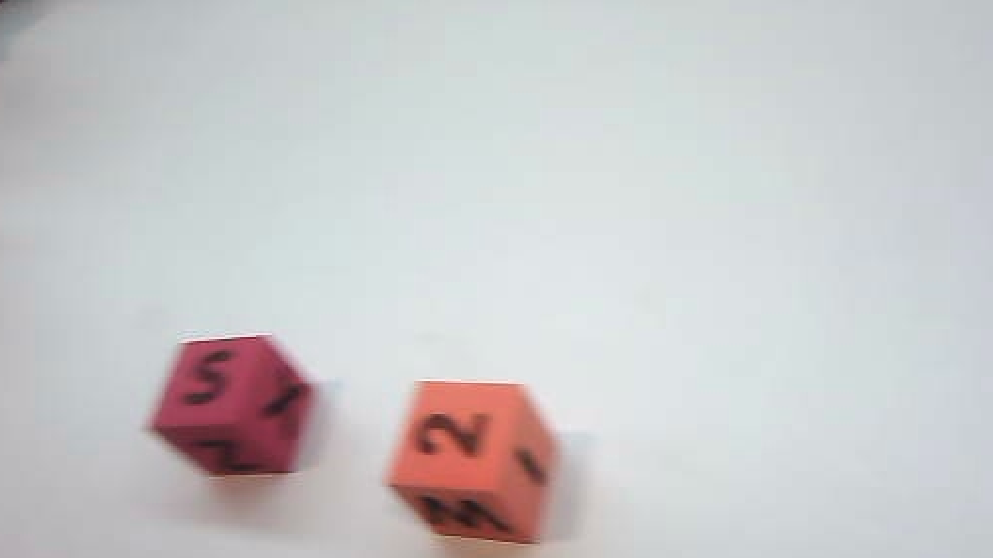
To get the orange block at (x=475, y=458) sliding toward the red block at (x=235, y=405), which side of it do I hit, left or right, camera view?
right
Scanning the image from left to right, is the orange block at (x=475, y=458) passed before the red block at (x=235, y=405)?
no
